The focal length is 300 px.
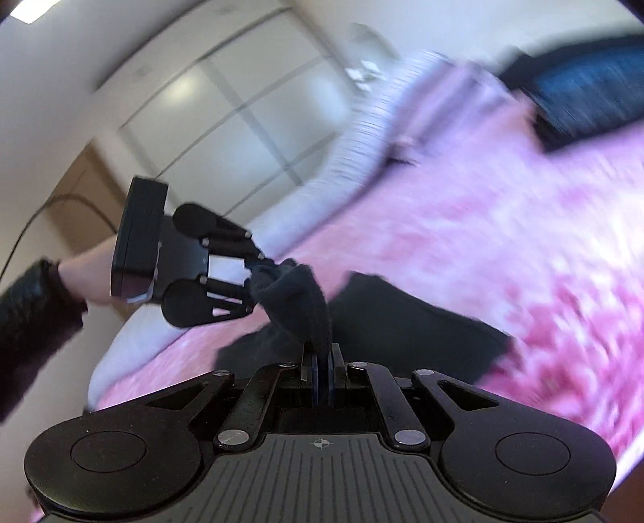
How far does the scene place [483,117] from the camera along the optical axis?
0.565 m

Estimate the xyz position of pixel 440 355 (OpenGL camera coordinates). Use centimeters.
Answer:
(8.7, -5.7, -20.9)

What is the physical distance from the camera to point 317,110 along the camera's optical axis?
188.7 cm

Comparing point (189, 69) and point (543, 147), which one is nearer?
point (543, 147)

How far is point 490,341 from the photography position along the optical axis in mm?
199

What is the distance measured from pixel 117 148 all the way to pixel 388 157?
217.8cm

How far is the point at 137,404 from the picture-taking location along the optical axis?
0.061 m

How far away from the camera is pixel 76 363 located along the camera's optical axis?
1.454 m

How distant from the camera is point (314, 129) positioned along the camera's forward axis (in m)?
1.945

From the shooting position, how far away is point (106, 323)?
6.352ft

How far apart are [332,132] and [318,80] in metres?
0.417

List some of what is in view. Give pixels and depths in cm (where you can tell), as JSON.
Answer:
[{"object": "striped white-lilac quilt", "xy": [374, 120], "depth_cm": 80.1}, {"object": "pink blanket", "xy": [503, 241]}, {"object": "black garment", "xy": [403, 325]}]

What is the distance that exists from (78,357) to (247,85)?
7.437ft

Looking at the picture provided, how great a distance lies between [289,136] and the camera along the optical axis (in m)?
1.956

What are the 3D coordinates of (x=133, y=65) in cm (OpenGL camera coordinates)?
(-151.8, 169.5, -154.1)

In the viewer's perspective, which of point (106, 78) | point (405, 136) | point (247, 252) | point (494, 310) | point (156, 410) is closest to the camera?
point (156, 410)

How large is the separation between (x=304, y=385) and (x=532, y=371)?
0.172m

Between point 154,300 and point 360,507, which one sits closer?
point 360,507
